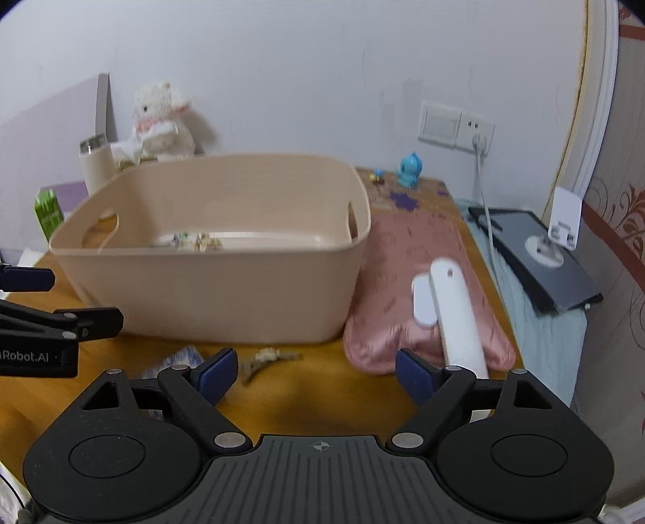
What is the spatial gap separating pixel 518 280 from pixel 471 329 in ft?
1.22

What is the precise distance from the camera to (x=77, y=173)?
1.912 feet

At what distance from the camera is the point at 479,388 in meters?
0.08

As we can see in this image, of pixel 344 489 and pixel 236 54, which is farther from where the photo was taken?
pixel 236 54

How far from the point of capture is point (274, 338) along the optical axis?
0.26 metres

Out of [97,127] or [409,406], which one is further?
[97,127]

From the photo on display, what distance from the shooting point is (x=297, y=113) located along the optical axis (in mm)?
577

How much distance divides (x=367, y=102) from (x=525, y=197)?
1.513 feet

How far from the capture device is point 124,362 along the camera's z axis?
0.24 meters

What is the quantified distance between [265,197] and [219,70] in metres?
0.42

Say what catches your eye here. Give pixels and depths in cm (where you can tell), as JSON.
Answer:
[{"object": "small beige hair clip", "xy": [266, 359], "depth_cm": 25.3}, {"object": "beige plastic tub", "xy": [209, 291], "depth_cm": 20.7}, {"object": "blue-white packet", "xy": [176, 361]}, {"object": "dark tablet", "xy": [548, 285], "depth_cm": 42.9}]

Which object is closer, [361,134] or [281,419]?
[281,419]

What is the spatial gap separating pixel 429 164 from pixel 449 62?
0.25 m

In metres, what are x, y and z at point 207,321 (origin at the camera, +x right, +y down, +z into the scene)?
(-0.096, 0.033, 0.235)

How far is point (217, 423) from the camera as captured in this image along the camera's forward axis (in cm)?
6.2

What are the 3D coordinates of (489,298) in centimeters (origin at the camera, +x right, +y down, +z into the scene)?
(20.8, 2.1, 33.6)

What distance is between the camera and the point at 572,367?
0.42 m

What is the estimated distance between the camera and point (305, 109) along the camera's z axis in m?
0.57
